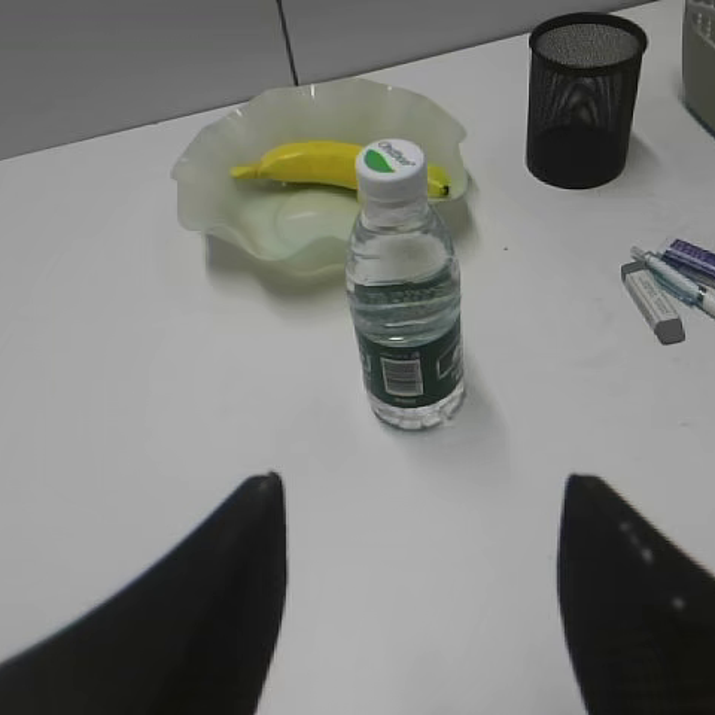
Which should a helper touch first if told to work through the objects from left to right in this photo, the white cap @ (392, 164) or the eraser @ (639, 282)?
the white cap
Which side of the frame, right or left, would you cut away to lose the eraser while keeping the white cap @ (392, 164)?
right
